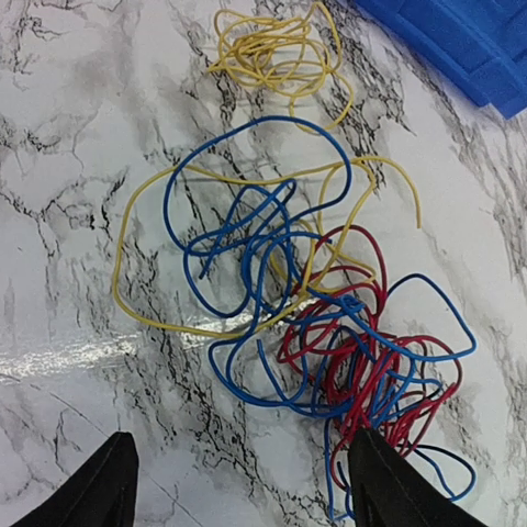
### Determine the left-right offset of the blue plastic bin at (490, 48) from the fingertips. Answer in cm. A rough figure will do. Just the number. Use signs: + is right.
16

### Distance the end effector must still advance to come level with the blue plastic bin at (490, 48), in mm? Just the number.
159

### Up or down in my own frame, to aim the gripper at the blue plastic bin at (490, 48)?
up

